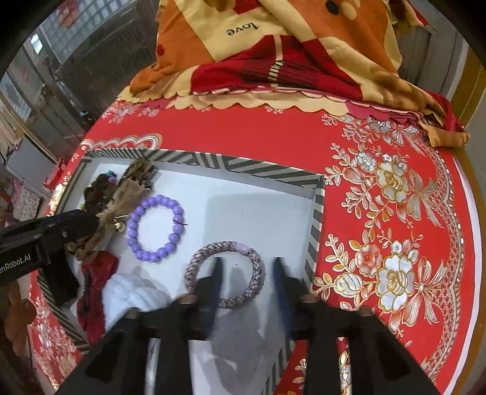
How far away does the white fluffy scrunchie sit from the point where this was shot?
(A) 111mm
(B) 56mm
A
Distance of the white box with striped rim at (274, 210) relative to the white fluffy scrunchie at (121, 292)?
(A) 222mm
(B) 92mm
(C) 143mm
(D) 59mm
C
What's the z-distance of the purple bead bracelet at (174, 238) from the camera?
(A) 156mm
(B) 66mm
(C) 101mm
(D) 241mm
A
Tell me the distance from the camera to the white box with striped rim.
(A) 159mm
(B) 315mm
A
